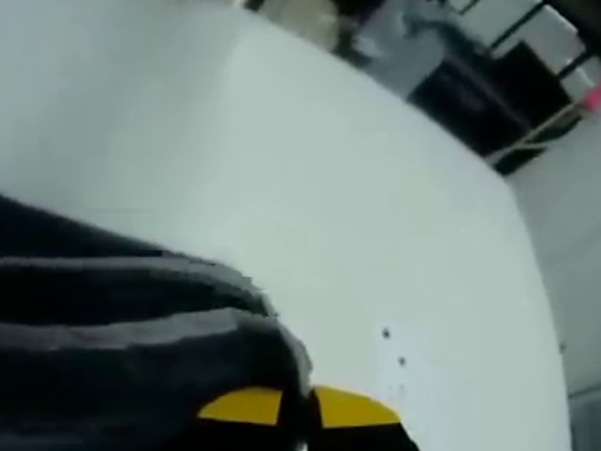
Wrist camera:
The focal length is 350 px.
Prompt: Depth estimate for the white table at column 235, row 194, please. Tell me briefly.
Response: The white table at column 235, row 194 is at a depth of 0.302 m.

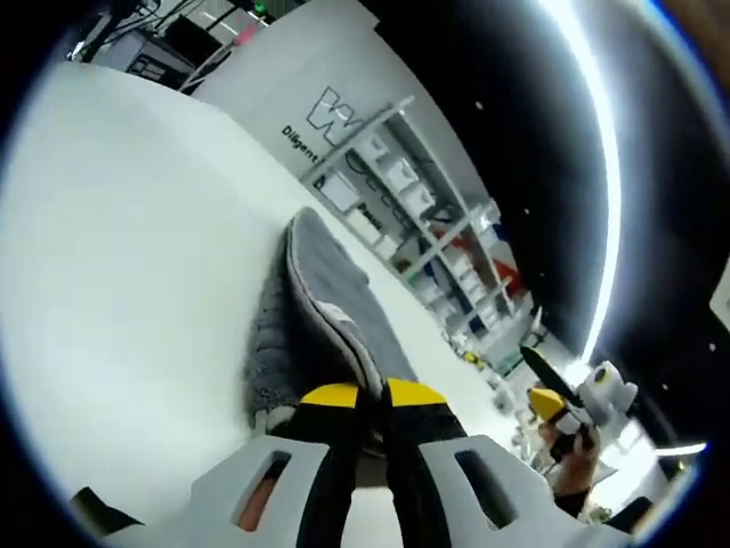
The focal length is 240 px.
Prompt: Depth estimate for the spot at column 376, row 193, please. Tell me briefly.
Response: The spot at column 376, row 193 is at a depth of 3.015 m.

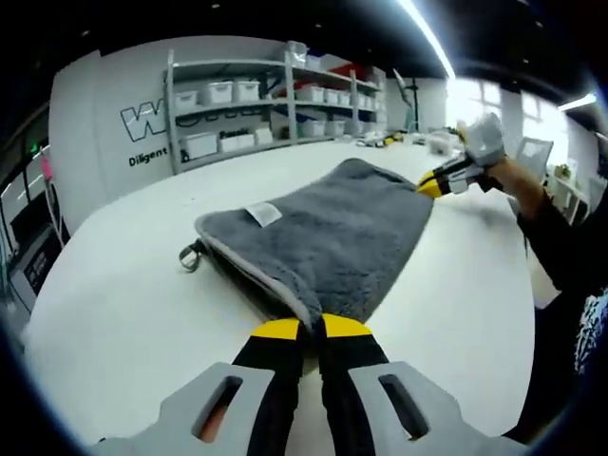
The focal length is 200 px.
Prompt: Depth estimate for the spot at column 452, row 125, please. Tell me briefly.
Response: The spot at column 452, row 125 is at a depth of 4.088 m.

